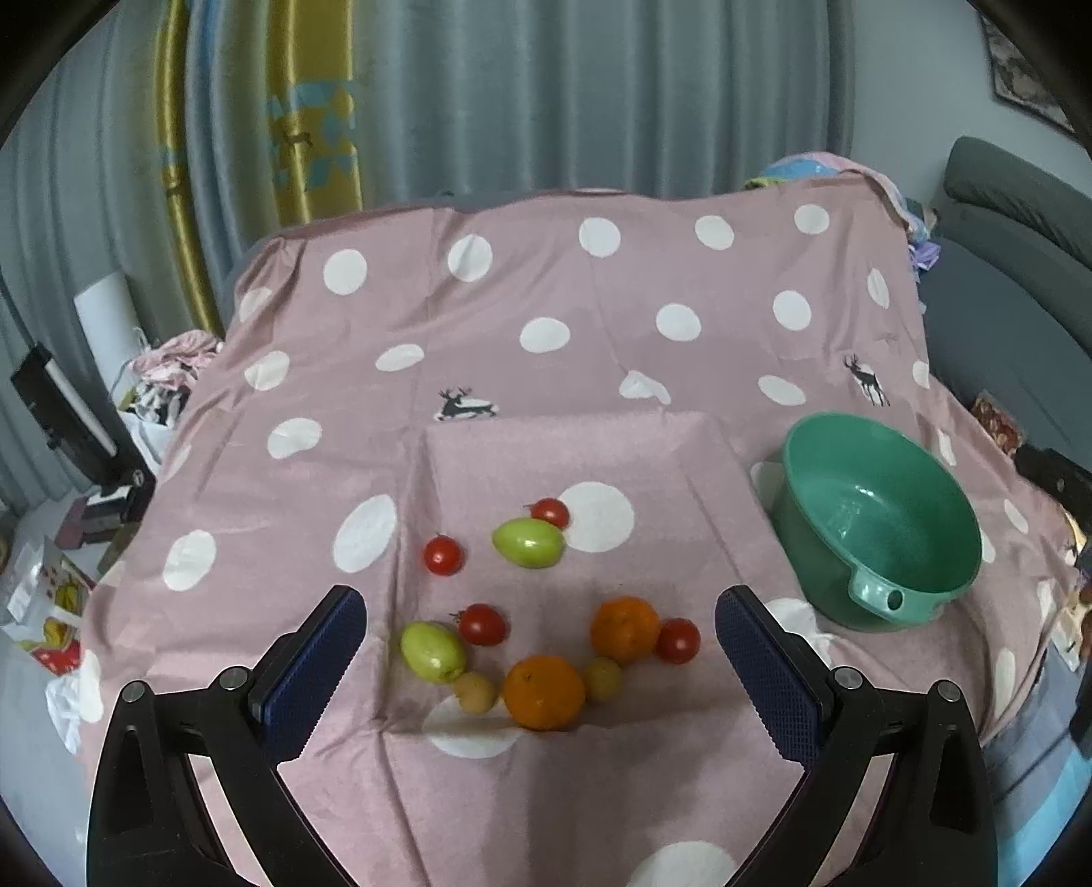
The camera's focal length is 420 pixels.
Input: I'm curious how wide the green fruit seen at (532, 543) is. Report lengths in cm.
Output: 3.5
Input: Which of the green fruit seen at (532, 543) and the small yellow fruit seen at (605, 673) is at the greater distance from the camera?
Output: green fruit
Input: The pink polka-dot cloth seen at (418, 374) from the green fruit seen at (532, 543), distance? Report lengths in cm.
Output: 31.5
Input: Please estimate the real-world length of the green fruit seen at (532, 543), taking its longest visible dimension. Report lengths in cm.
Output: 5.2
